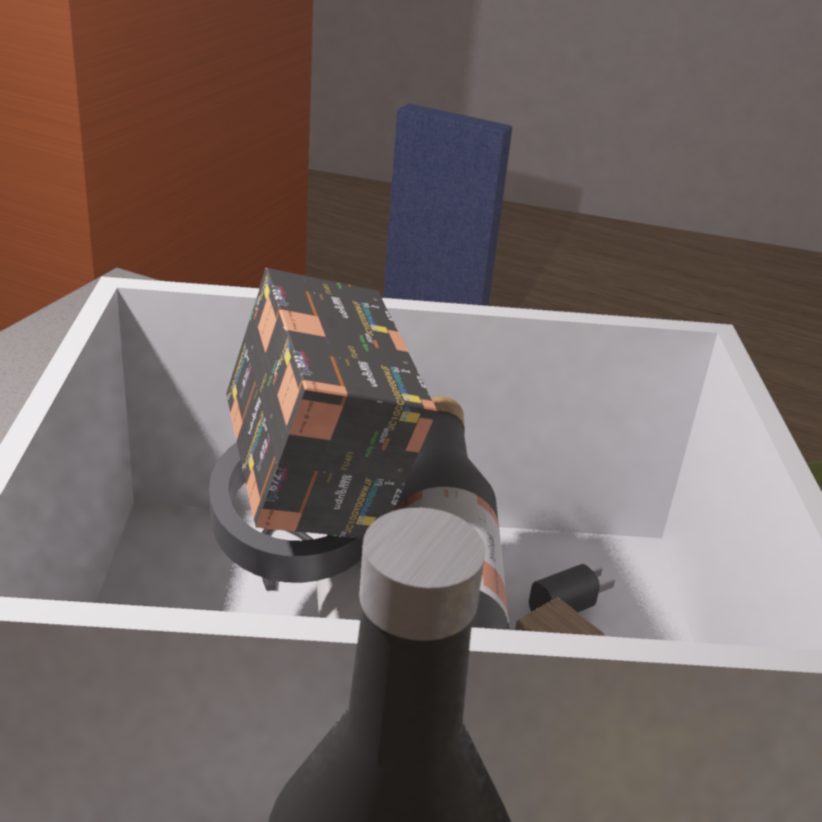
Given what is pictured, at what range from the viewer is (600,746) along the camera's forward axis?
43.7 centimetres

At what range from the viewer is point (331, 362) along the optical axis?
1.650ft

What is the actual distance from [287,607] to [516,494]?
0.18 m

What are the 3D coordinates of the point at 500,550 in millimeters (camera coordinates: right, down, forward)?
(46, 71, 533)

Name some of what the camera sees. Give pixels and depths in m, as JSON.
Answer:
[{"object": "plug", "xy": [570, 588], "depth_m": 0.653}]

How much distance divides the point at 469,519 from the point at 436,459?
5.6 centimetres

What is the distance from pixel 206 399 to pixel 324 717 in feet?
1.00

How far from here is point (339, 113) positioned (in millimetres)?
3872

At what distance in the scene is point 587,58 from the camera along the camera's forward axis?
356.8 centimetres

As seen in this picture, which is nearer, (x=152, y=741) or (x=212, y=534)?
(x=152, y=741)

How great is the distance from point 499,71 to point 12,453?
3426 mm

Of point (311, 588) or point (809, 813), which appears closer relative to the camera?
point (809, 813)

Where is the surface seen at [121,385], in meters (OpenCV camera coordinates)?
(-0.186, -0.017, 0.671)

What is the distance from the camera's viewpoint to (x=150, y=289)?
0.64 m

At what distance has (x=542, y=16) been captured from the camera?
353.0cm

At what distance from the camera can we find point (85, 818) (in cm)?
46.6

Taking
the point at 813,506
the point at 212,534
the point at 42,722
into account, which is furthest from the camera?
the point at 212,534

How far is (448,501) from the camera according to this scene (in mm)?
535
